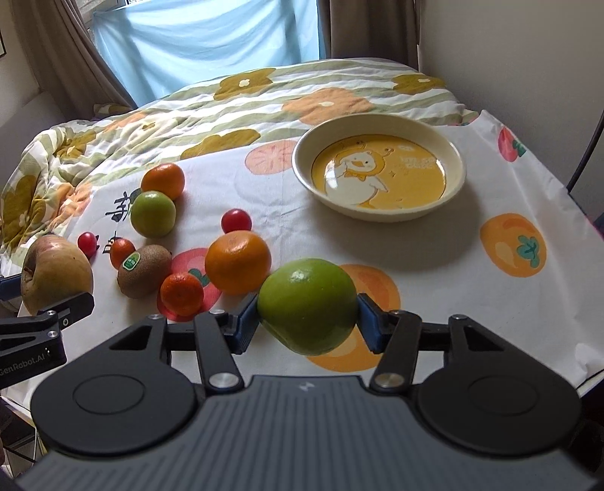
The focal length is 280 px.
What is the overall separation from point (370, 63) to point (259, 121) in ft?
2.241

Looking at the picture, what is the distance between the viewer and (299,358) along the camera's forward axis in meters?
0.205

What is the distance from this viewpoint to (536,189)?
251 mm

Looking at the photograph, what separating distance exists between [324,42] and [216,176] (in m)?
1.373

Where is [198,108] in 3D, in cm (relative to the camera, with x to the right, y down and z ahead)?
(-44.6, -52.0, 104.6)

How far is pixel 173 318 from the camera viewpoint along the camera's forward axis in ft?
0.786

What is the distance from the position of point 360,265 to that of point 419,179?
5.38 inches

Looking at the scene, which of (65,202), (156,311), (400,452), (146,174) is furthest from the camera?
(65,202)

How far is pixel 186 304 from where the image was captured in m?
0.226

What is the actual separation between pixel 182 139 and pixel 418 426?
102.5cm

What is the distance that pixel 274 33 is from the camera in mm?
1308

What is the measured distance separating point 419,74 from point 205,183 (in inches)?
42.28

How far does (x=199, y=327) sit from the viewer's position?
3.45 inches

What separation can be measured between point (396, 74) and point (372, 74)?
110mm

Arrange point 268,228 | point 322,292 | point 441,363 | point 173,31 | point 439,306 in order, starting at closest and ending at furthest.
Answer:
point 322,292 → point 441,363 → point 439,306 → point 268,228 → point 173,31

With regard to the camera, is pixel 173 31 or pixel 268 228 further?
pixel 173 31

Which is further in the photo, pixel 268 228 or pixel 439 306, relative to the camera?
pixel 268 228

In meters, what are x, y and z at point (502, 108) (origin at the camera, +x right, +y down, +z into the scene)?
(0.725, -0.453, 0.772)

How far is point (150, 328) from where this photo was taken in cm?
8.2

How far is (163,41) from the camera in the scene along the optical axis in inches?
47.29

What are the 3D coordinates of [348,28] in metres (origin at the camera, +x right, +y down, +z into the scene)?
(0.231, -1.063, 1.183)

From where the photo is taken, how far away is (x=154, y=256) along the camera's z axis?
25.1cm

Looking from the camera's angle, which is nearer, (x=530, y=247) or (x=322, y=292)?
(x=322, y=292)
